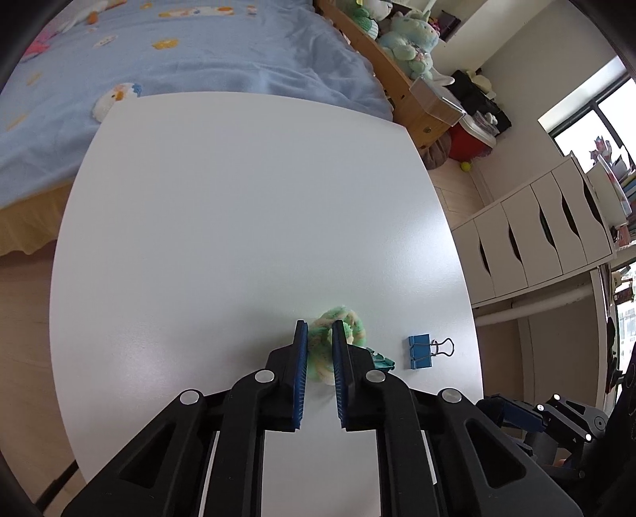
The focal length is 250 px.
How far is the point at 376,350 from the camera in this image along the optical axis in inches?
6.13

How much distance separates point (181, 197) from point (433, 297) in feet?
0.68

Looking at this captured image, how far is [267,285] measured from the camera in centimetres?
14.3

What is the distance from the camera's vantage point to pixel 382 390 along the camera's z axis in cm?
7.0

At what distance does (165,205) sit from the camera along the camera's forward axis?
13.2cm

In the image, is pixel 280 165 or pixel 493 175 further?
pixel 493 175

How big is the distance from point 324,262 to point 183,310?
0.306 feet

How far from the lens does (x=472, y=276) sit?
0.85 m

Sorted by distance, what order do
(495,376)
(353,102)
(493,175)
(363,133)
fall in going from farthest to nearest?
(493,175), (495,376), (353,102), (363,133)

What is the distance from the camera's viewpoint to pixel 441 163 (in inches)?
43.33

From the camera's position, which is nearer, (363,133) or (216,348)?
(216,348)

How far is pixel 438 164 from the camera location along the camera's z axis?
1091mm

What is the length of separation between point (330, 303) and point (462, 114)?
0.32m

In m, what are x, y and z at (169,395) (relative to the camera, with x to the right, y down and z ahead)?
(-0.083, 0.069, 0.102)

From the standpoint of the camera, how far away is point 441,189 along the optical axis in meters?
1.09

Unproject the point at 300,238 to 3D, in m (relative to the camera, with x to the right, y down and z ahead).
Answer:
(-0.013, -0.021, 0.160)

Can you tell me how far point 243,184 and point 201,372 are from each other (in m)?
0.12

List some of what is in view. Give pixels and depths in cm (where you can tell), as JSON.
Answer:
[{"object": "white table", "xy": [239, 199], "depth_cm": 15.2}, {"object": "teal clip", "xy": [382, 360]}]
